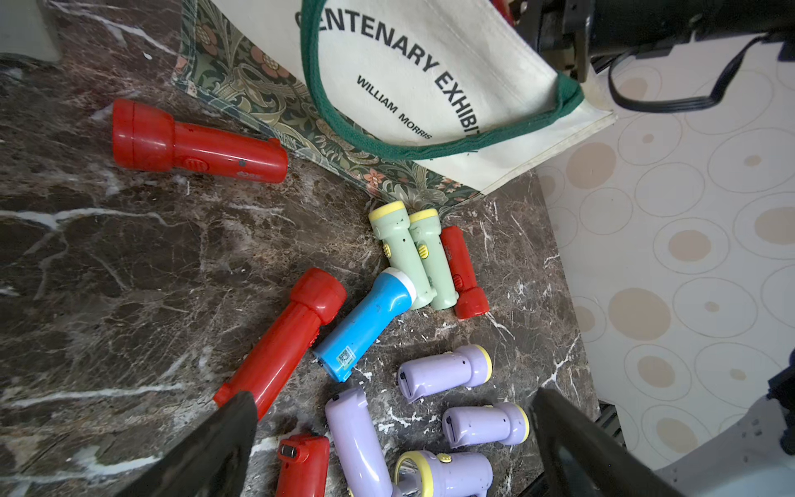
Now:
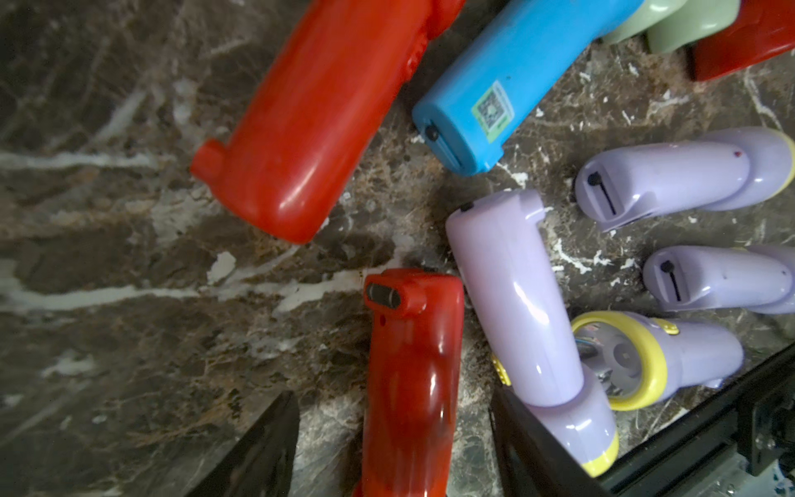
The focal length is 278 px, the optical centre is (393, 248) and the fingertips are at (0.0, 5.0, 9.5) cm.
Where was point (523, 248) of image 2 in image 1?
[358, 422]
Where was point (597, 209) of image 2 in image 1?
[405, 391]
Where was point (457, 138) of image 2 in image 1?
[330, 369]
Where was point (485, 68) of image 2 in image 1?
[342, 340]
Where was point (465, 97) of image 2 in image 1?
[333, 353]
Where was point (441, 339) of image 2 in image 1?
[314, 475]
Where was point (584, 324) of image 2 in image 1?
[403, 460]
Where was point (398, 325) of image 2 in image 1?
[294, 469]
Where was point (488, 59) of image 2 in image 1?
[343, 336]
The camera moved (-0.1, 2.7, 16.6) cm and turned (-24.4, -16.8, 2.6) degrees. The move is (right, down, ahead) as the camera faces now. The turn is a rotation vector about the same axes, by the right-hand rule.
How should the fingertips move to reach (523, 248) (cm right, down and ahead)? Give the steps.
Same point in image 1: (358, 422)
Lens distortion: small
Without the rotation = (358, 422) rotated by (24.4, 16.8, -2.6) degrees = (445, 285)
Shift in x = 445 − 523 = -78 px
Pixels from centre = 445 − 393 = 52 px
Depth = (focal length × move right − pixels from centre × move ahead) ÷ shift = (278 × (-0.1) − 52 × 16.6) ÷ (-78) = (-27.8 − 863.2) ÷ (-78) = -891 ÷ (-78) = 11.4 cm
Right of the camera = (x − centre x) × depth ÷ focal length = (523 − 393) × 11.4 ÷ 278 = 5.3 cm
Down from the camera = (y − centre y) × depth ÷ focal length = (248 − 248) × 11.4 ÷ 278 = 0.0 cm
Offset = (right, down, depth) − fingertips = (5.3, 0.0, 11.4) − (0.0, 5.0, 9.5) = (5.3, -5.0, 1.9) cm
Would the fingertips close on that exact spot? no
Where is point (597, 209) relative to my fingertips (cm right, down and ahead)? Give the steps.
Same point in image 1: (405, 391)
Lens distortion: small
Without the rotation = (405, 391) rotated by (24.4, 16.8, -2.6) degrees = (489, 263)
Shift in x = 489 − 597 = -108 px
Pixels from centre = 489 − 393 = 96 px
Depth = (focal length × move right − pixels from centre × move ahead) ÷ shift = (278 × (-0.1) − 96 × 16.6) ÷ (-108) = (-27.8 − 1593.6) ÷ (-108) = -1621.4 ÷ (-108) = 15.0 cm
Right of the camera = (x − centre x) × depth ÷ focal length = (597 − 393) × 15.0 ÷ 278 = 11.0 cm
Down from the camera = (y − centre y) × depth ÷ focal length = (209 − 248) × 15.0 ÷ 278 = -2.1 cm
Offset = (right, down, depth) − fingertips = (11.0, -2.1, 15.0) − (0.0, 5.0, 9.5) = (11.0, -7.1, 5.5) cm
Would the fingertips close on that exact spot? no
